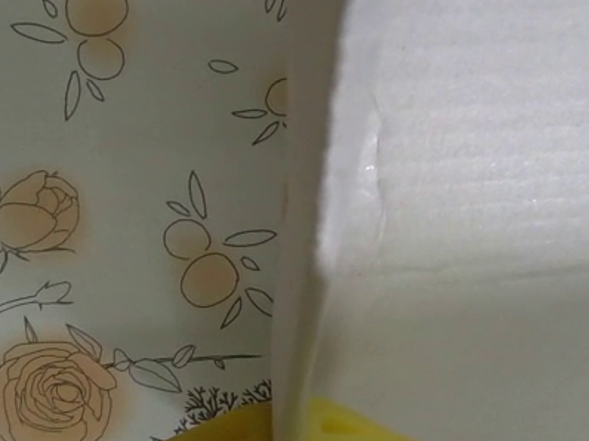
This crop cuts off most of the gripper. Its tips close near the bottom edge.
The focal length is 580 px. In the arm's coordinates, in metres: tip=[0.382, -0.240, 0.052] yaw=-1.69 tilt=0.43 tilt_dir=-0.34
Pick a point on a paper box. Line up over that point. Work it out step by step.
Paper box: pixel (534, 89)
Spot straight below the gripper: (270, 376)
Offset right in the image ~ 0.053 m
Offset up in the image ~ 0.059 m
Image right, in the arm's axes = (cos(yaw), sin(yaw)) = (cos(-1.69), sin(-1.69)) = (-0.119, -0.993)
Image up, in the arm's axes = (-sin(yaw), cos(yaw)) = (0.993, -0.119)
Move = offset right * image right + offset up * image up = 0.053 * (-0.119, -0.993) + 0.059 * (0.993, -0.119) = (0.052, -0.060) m
Target = tip + move = (0.382, -0.240) + (0.052, -0.060) = (0.434, -0.300) m
Length of the move = sqrt(0.052**2 + (-0.060)**2) = 0.079 m
Lined up before moving (within 0.02 m)? 0.079 >= 0.02, so no
